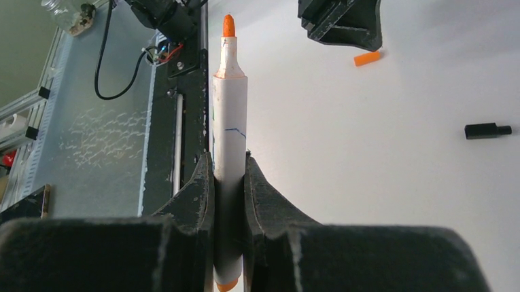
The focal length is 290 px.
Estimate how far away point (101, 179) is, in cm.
54.0
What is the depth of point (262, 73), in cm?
45.8
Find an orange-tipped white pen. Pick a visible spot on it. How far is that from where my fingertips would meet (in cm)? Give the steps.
Where the fingertips would meet: pixel (230, 162), depth ≈ 14.9 cm
Orange-tipped white pen: pixel (230, 79), depth ≈ 9.5 cm
Ahead = object depth − fingertip depth = 9.5 − 14.9 = -5.4 cm
Right of the fingertips ≈ 0.1 cm
Down from the fingertips ≈ -3.3 cm
Distance = √(ahead² + right² + down²) = √((-5.4)² + 0.1² + (-3.3)²) = 6.3 cm
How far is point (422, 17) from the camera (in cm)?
36.6
